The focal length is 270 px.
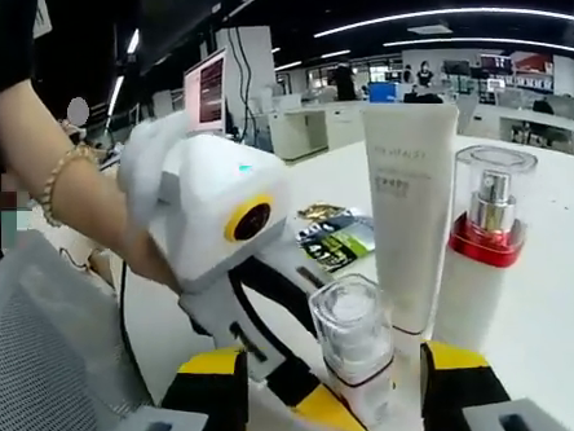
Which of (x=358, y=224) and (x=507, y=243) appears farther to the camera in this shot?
(x=358, y=224)

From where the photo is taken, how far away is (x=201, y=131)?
79.1cm

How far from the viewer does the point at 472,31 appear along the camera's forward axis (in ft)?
11.836

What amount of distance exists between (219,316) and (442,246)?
133 millimetres

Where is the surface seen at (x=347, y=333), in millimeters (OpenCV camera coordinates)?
(22, 44, 95)

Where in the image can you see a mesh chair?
(27,396)

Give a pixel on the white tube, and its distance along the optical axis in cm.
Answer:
[406, 221], 14.6 cm

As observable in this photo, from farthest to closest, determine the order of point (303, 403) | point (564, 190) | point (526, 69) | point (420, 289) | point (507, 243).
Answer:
point (526, 69), point (564, 190), point (420, 289), point (303, 403), point (507, 243)

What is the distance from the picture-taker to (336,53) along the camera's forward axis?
5145 millimetres

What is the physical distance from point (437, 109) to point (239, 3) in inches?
186.37

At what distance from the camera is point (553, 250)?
230mm

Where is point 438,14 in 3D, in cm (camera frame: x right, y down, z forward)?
(256.5, -381.2, 345.8)

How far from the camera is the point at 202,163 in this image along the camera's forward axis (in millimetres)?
113

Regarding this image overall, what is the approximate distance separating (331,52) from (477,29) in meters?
3.195

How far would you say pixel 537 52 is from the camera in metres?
2.906

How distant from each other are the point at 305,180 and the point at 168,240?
1.837 feet

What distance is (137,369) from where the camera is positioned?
0.232 metres

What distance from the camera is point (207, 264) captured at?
4.99 inches

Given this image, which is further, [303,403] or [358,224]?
[358,224]

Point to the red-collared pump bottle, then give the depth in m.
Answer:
(478,247), 0.103 m
